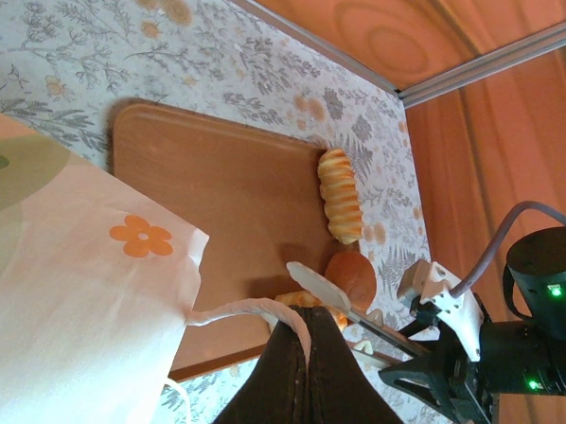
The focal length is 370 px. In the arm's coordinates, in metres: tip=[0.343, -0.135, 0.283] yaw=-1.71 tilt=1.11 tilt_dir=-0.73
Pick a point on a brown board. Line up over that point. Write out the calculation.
Brown board: at (243, 183)
Where the gripper would land: (24, 334)
Gap right in the picture ≈ 0.187 m
Gap up in the picture ≈ 0.180 m
Picture right, in the arm's axes = (cos(yaw), sin(yaw)) = (cos(-1.71), sin(-1.71)) = (-0.139, -0.990)
Picture up, in the arm's axes = (-sin(yaw), cos(yaw)) = (0.990, -0.139)
Move = gap right × picture right + gap up × picture up = 0.187 × (-0.139, -0.990) + 0.180 × (0.990, -0.139) = (0.152, -0.210) m
Goal = tip + move = (0.343, -0.135) + (0.152, -0.210) = (0.495, -0.345) m
Distance to move = √(0.152² + (-0.210)²) = 0.259 m
Lined up already (within 0.02 m)? 0.259 ≥ 0.02, so no
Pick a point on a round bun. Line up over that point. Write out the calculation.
Round bun: at (350, 272)
Where the gripper would land: (24, 334)
Gap right in the picture ≈ 0.355 m
Gap up in the picture ≈ 0.088 m
Picture right, in the arm's axes = (cos(yaw), sin(yaw)) = (cos(-1.71), sin(-1.71)) = (-0.139, -0.990)
Picture up, in the arm's axes = (-sin(yaw), cos(yaw)) = (0.990, -0.139)
Move = gap right × picture right + gap up × picture up = 0.355 × (-0.139, -0.990) + 0.088 × (0.990, -0.139) = (0.038, -0.364) m
Goal = tip + move = (0.343, -0.135) + (0.038, -0.364) = (0.381, -0.499) m
Distance to move = √(0.038² + (-0.364)²) = 0.366 m
Lined up already (within 0.02 m)? 0.366 ≥ 0.02, so no
